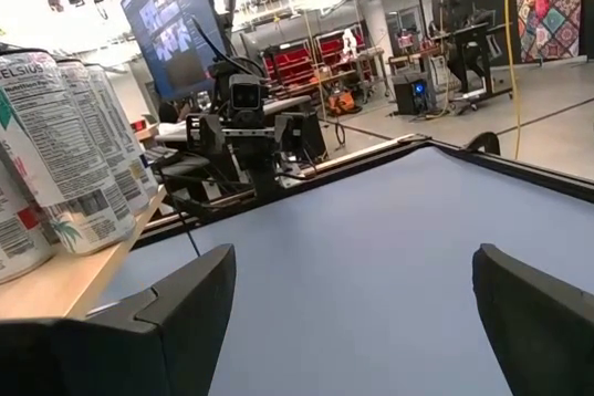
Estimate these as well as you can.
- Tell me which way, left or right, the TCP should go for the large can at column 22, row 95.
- Left
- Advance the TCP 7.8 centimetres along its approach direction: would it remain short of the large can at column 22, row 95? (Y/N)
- Y
